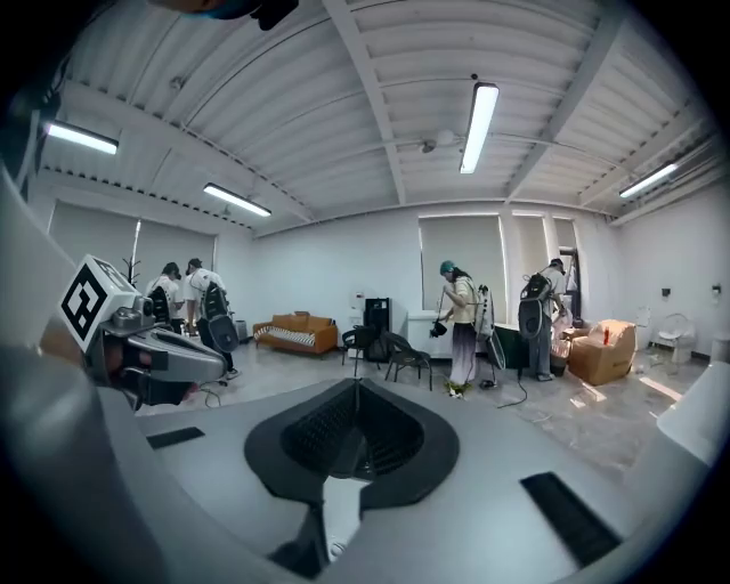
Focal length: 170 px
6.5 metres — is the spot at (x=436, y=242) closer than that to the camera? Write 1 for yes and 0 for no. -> 1
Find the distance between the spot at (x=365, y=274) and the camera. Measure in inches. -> Somewhere near 123.1 inches.
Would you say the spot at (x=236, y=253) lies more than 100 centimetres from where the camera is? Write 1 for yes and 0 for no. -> 1
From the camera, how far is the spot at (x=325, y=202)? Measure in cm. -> That's 294.6 centimetres.
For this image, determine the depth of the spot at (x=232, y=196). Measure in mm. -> The spot at (x=232, y=196) sits about 1846 millimetres away.
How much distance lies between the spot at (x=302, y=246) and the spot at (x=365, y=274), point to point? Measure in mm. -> roughly 1534 millimetres
